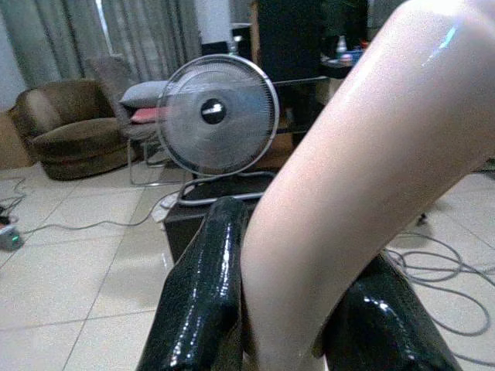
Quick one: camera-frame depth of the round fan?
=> Approximately 1.040 meters.
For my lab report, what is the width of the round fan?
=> Approximately 0.414 meters.
